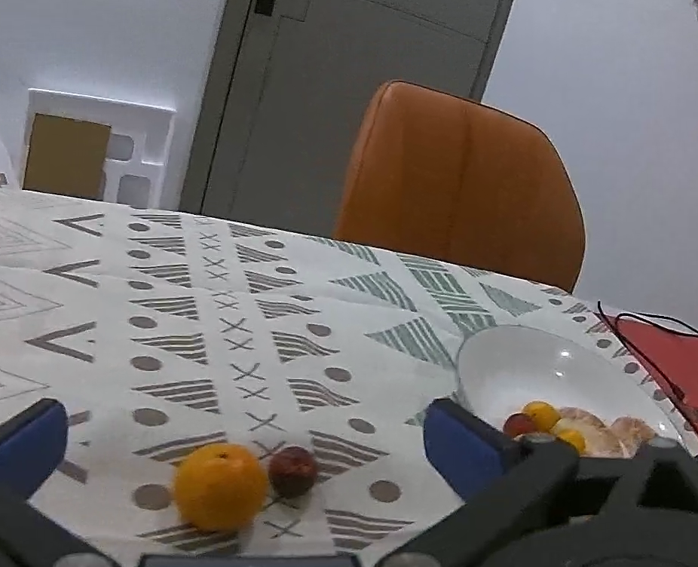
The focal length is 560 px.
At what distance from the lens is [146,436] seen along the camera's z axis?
262 millimetres

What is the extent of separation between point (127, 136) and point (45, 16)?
0.454 metres

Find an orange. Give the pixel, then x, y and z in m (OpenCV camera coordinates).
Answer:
[221, 485], at (-0.053, 0.089, 0.229)

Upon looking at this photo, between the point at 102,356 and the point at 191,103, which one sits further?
the point at 191,103

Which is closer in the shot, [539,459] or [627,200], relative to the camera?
[539,459]

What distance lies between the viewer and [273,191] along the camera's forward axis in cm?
178.4

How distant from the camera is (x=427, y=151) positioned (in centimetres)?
81.0

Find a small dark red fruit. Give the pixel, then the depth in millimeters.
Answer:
(292, 469), 264 millimeters

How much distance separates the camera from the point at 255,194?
1772 mm

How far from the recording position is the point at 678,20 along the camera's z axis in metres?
1.027

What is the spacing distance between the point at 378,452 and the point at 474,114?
27.86 inches

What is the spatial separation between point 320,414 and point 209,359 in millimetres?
78

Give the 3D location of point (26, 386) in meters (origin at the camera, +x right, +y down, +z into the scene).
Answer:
(-0.169, 0.056, 0.258)

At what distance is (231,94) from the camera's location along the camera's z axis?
1.602 meters

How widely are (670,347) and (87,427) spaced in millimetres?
702

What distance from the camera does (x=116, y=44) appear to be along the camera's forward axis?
1433mm

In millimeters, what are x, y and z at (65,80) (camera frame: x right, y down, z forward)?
(-823, -612, 1436)

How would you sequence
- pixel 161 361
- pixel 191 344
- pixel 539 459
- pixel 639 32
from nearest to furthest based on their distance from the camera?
pixel 539 459 → pixel 161 361 → pixel 191 344 → pixel 639 32

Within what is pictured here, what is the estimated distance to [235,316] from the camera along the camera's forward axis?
1.274ft
